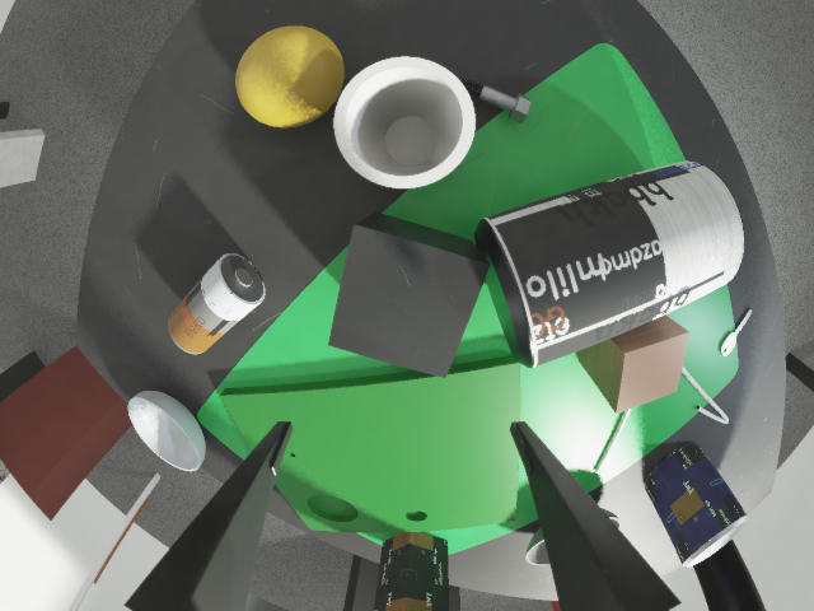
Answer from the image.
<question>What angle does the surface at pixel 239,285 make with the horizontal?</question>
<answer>84°</answer>
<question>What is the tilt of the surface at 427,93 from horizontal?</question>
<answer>84°</answer>
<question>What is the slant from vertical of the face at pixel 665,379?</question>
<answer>90°</answer>
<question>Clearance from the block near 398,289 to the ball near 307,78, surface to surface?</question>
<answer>0.051 metres</answer>
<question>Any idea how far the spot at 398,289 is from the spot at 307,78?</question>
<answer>0.089 metres</answer>
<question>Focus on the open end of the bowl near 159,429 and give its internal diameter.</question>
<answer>0.079 metres</answer>
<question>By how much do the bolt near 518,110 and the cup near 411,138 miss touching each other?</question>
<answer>0.014 metres</answer>
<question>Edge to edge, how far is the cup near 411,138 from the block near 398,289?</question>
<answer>0.016 metres</answer>
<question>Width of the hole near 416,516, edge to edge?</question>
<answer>0.020 metres</answer>
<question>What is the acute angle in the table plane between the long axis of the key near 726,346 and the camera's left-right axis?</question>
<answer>55°</answer>
